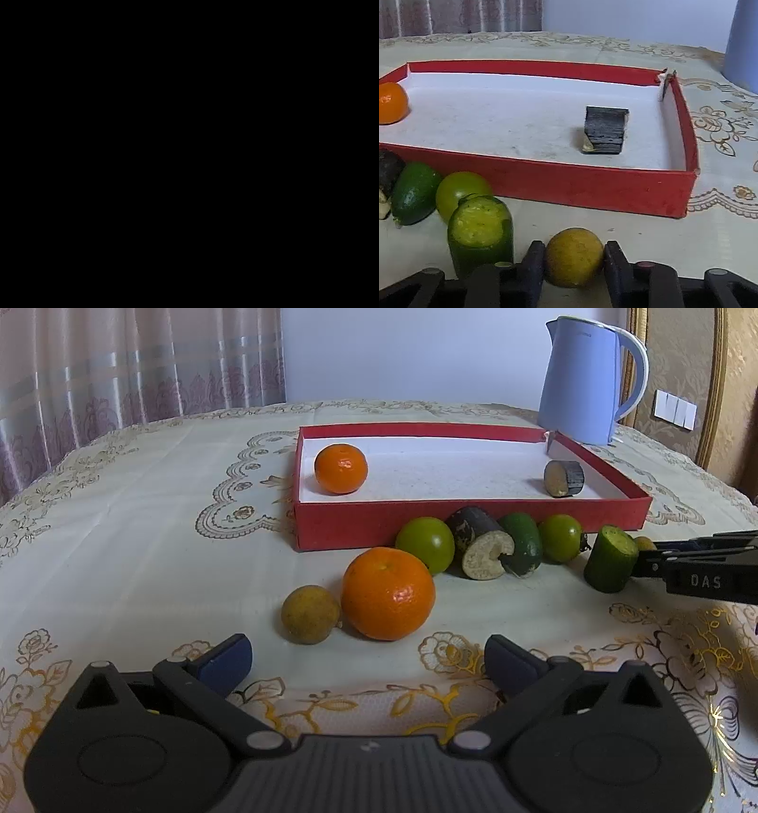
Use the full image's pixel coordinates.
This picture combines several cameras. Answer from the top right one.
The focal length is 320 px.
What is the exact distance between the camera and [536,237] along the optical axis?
0.183 meters

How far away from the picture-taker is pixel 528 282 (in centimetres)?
9.4

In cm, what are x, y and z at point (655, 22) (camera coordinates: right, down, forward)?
(30.6, -46.9, 107.7)

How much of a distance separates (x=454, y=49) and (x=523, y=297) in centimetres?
54.3

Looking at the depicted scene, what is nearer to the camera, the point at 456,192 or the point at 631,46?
the point at 456,192

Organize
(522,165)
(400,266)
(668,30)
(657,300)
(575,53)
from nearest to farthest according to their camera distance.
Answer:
(657,300)
(400,266)
(522,165)
(575,53)
(668,30)

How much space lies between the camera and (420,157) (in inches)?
7.81

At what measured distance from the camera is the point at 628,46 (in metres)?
0.588

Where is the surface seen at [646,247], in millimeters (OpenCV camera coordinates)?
(44, 53, 178)

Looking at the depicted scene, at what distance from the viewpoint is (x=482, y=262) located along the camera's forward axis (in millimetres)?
139

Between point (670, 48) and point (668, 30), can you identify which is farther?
point (668, 30)

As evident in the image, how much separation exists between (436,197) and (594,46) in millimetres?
461

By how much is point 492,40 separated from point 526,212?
1.579ft

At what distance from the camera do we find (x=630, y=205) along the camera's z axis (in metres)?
0.196

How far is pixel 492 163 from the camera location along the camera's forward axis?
0.629 ft

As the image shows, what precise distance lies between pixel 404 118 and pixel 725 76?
451 mm

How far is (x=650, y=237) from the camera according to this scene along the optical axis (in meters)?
0.185

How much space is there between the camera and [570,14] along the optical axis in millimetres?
1258

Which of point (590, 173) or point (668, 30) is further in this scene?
point (668, 30)

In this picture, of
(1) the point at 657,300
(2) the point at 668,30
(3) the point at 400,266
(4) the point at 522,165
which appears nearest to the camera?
(1) the point at 657,300

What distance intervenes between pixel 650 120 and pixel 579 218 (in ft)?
0.491

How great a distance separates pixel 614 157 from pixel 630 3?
1.024 metres

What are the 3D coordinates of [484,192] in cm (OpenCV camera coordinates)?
(-4.7, 2.1, 18.0)
